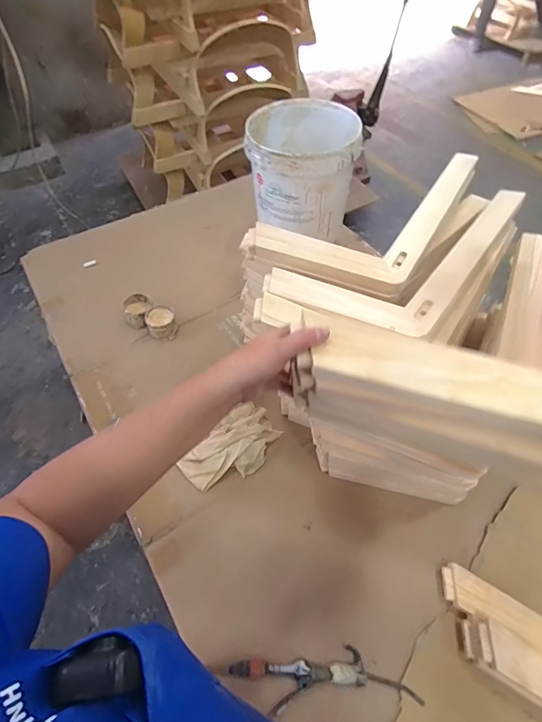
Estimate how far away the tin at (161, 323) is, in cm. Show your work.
Endpoints: (161, 306), (161, 340)
Actual size ≈ 9.4 cm
Size in the image = 340 − 306 = 34 px
Focal length ≈ 390 px
Depth = focal length × actual size ÷ size in the image = 390 × 9.4 ÷ 34 = 107.8 cm
